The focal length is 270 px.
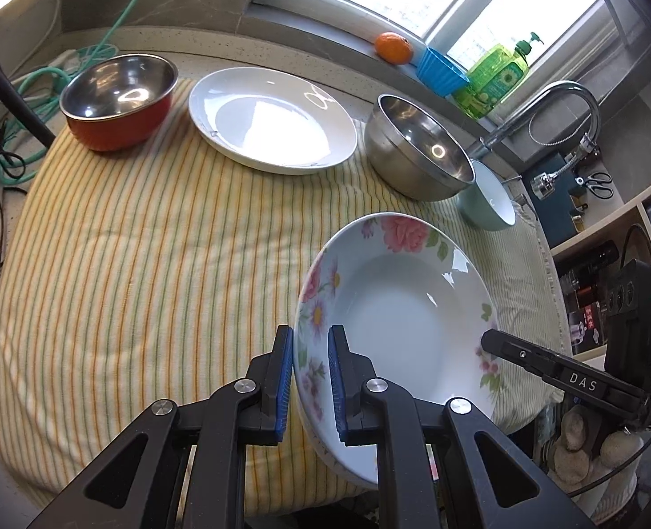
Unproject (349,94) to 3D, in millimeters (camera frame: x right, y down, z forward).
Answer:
(48, -317, 440)

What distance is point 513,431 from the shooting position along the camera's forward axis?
0.276 metres

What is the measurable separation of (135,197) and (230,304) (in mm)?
114

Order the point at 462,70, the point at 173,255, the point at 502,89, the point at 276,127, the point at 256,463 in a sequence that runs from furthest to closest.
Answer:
1. the point at 462,70
2. the point at 502,89
3. the point at 276,127
4. the point at 173,255
5. the point at 256,463

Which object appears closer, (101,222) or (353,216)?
(101,222)

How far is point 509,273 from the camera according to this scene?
38.8 cm

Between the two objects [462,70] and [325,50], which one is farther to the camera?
[462,70]

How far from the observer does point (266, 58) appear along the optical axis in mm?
354

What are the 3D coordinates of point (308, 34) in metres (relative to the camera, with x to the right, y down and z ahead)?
(-0.022, -0.378, 0.330)

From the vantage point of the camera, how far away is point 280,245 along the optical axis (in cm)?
21.7

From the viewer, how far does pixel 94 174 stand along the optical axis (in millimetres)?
158

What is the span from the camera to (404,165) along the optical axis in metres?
0.246

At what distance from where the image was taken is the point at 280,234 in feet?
0.719

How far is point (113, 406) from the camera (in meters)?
0.118

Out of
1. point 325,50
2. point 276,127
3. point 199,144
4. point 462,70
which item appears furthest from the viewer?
point 462,70

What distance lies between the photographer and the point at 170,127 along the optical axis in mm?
209

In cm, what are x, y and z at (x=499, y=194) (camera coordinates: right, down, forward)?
(28.0, -10.9, 36.3)

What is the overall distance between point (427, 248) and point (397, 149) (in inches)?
4.23

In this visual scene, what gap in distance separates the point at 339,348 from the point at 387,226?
10.0 cm

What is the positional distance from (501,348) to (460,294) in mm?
57

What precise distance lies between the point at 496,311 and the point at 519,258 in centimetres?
18.9

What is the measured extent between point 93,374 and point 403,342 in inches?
8.37
